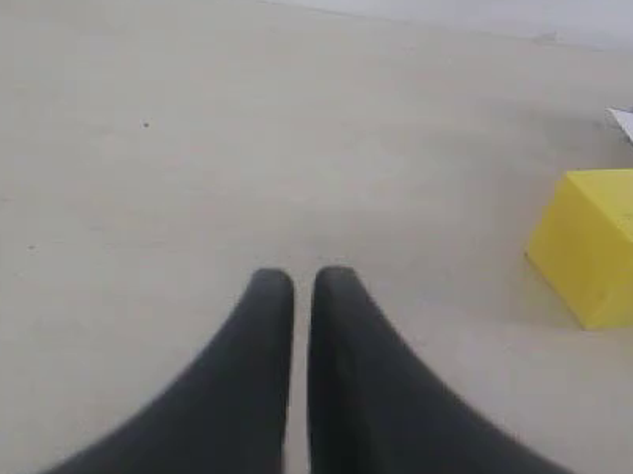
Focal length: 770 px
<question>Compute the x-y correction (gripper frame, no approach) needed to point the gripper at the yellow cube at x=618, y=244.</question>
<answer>Shift 15.0 centimetres right and 11.0 centimetres down.</answer>
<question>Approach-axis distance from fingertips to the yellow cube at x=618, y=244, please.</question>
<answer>24.5 centimetres along the approach axis.</answer>
